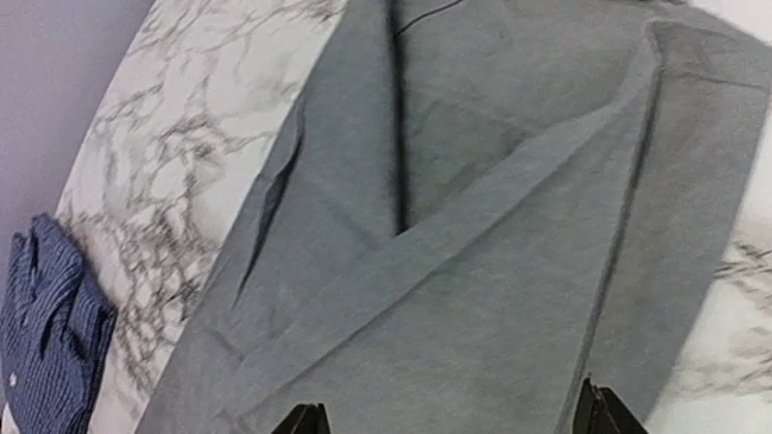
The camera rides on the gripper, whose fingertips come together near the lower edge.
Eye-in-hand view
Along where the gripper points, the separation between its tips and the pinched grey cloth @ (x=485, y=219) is 13 cm.
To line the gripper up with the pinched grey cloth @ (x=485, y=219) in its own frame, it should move 2 cm to the right and 2 cm down.
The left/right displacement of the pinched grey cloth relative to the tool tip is 2 cm to the right.
